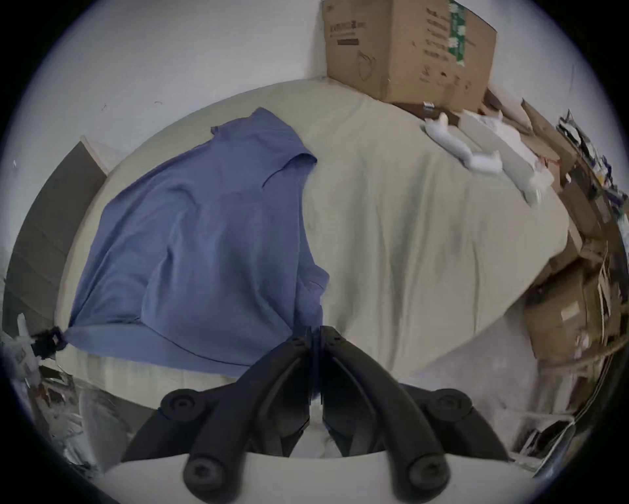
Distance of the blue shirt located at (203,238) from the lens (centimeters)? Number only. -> 21.3
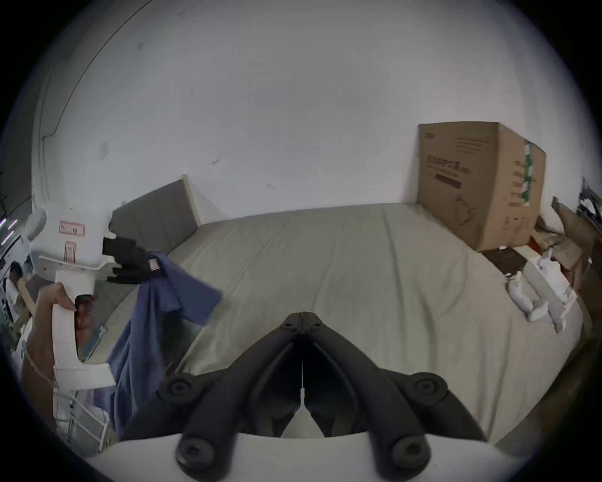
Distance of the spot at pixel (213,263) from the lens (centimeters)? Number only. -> 66.6
